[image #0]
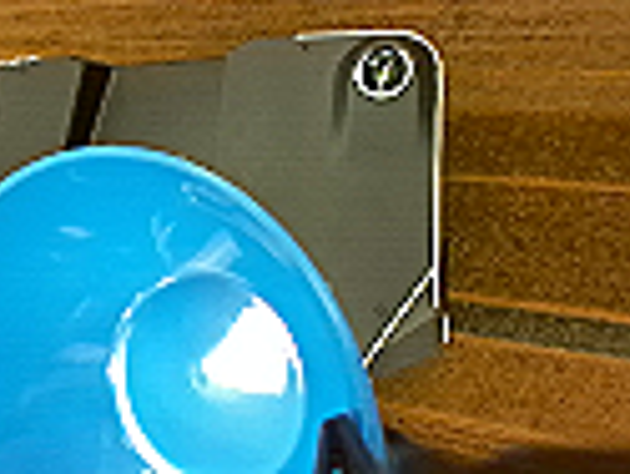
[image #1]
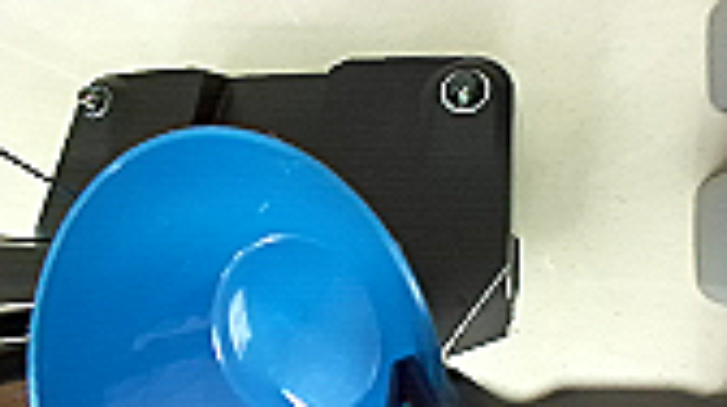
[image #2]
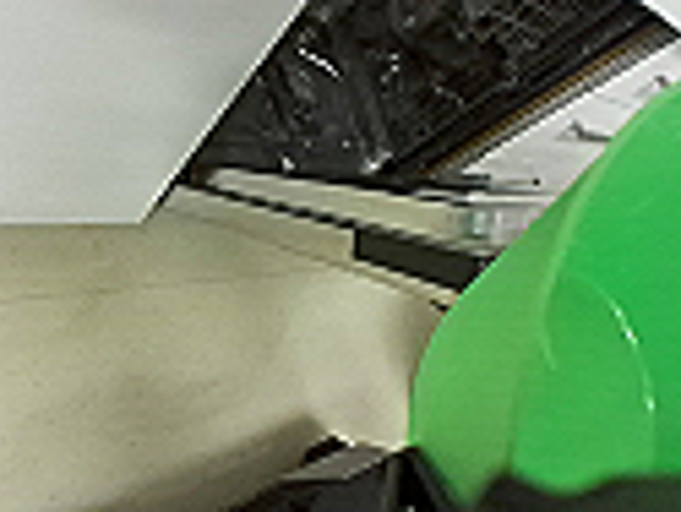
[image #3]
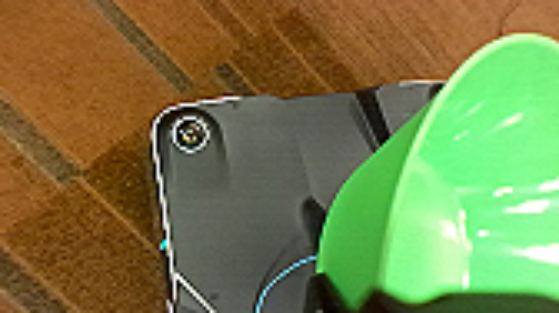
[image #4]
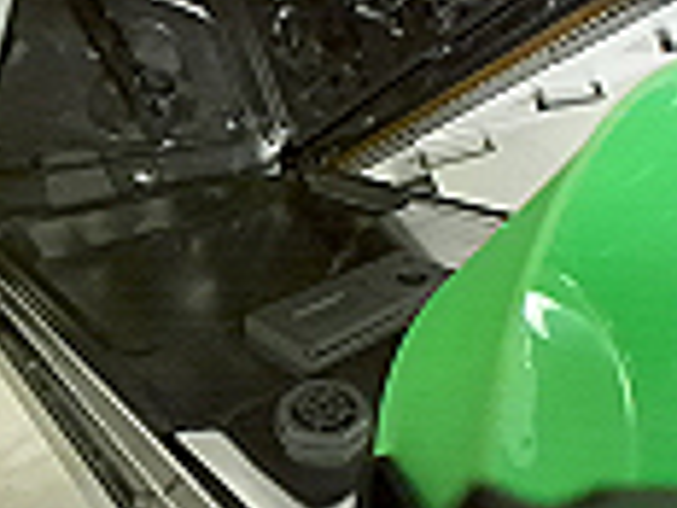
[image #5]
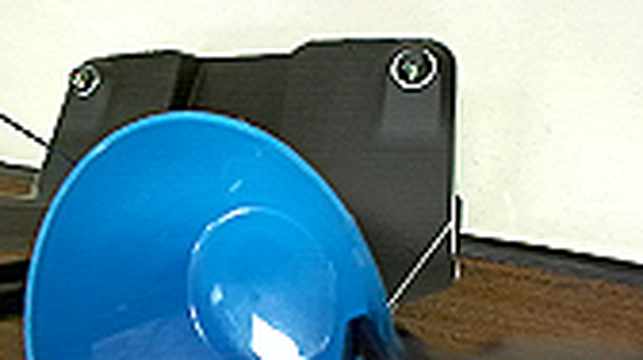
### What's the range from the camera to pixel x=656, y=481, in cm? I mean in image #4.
17.6 centimeters

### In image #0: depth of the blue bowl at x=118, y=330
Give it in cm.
19.0 centimeters

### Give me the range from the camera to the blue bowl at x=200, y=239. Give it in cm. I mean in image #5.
19.3 centimeters

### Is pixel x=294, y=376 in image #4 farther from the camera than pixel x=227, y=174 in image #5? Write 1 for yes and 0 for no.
1

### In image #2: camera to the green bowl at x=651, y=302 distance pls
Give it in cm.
18.2 centimeters

